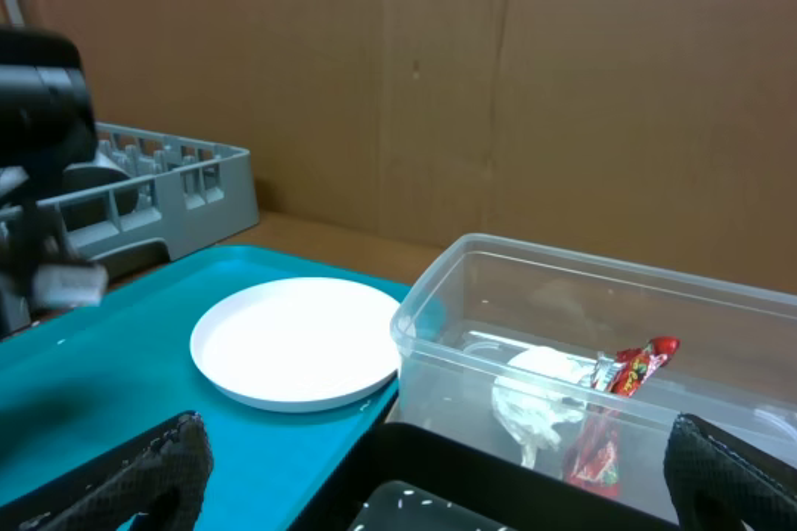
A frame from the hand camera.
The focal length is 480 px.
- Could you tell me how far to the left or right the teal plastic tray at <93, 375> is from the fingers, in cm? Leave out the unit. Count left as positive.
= 27
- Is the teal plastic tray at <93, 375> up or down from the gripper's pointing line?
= down
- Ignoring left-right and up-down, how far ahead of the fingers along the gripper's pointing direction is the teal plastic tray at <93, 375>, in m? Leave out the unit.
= 0.23
